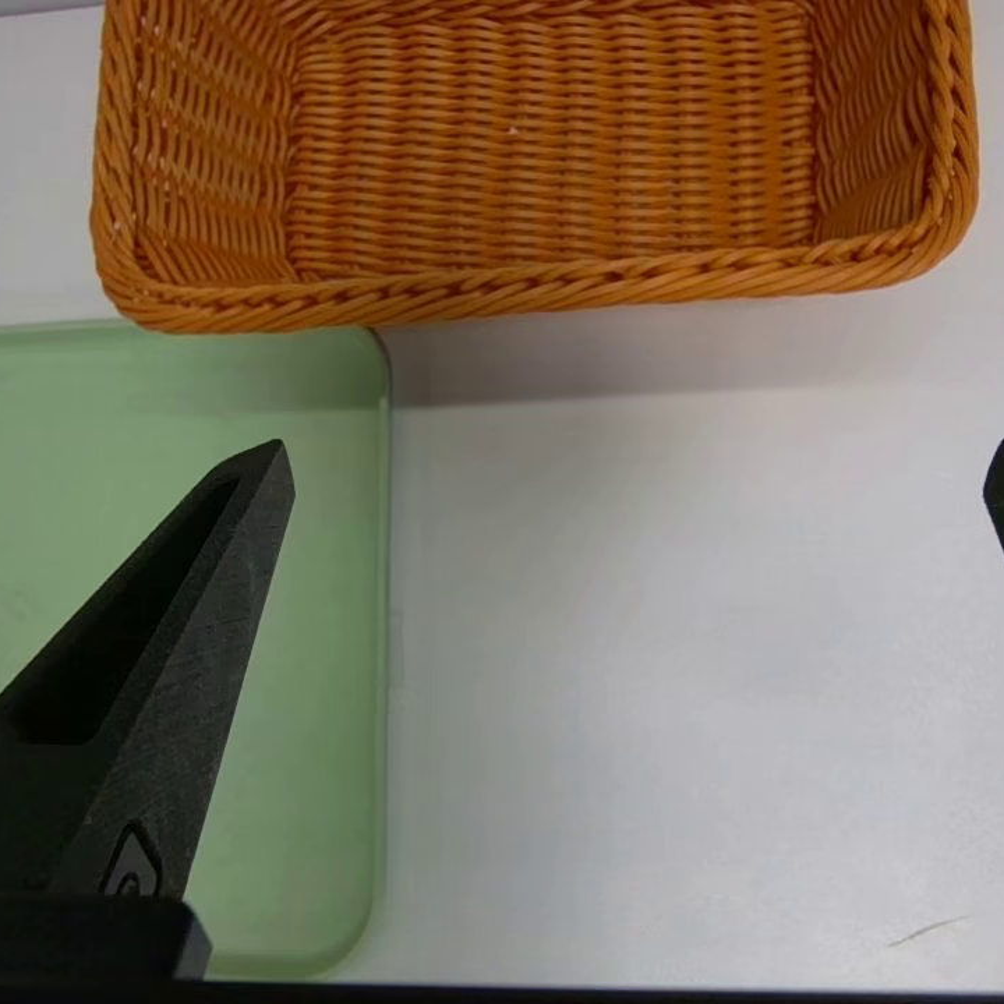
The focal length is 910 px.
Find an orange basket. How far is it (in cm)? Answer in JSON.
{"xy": [386, 162], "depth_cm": 39.2}
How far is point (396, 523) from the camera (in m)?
0.38
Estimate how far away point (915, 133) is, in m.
0.29
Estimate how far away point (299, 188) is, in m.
0.39
